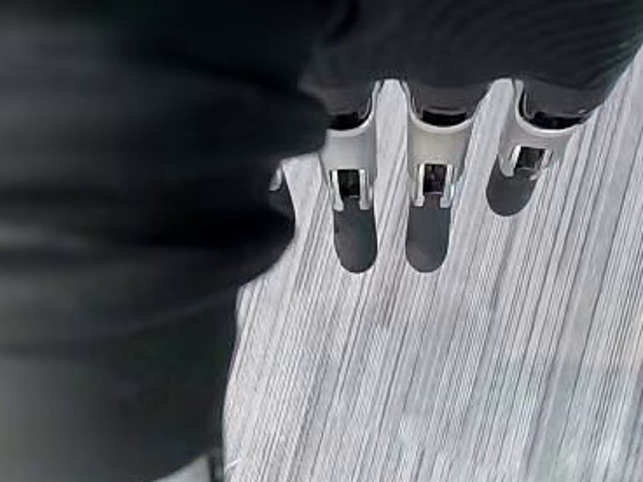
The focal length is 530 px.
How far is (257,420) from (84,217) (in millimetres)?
632

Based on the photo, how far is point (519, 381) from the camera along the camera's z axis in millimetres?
501

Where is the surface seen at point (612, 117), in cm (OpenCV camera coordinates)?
(29.4, -12.6, 51.1)

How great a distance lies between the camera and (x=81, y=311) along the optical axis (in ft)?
0.168

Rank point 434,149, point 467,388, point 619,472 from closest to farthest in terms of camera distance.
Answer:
point 434,149 → point 619,472 → point 467,388

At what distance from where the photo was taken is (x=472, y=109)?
113mm

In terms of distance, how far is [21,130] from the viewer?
47mm

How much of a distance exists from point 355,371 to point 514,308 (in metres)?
0.192

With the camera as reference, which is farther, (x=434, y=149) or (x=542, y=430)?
(x=542, y=430)

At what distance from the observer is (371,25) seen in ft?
0.221

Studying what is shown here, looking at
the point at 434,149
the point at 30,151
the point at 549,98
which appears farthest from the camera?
the point at 434,149

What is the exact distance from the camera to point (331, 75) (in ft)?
0.256

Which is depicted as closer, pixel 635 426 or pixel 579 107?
pixel 579 107

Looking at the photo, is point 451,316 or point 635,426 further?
point 451,316

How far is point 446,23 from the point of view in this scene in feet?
0.224

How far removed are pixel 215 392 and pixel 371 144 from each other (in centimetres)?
8.3

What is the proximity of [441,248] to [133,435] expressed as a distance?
0.133 m

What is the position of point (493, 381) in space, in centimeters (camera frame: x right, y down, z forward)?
(17.6, 14.4, 51.3)

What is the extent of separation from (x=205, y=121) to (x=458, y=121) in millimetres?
81

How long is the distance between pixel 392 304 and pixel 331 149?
47.5cm

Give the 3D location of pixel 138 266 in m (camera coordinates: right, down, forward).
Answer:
(-0.017, 0.002, 0.052)

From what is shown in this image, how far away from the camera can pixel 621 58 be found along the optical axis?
0.080 meters

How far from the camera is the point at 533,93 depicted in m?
0.101
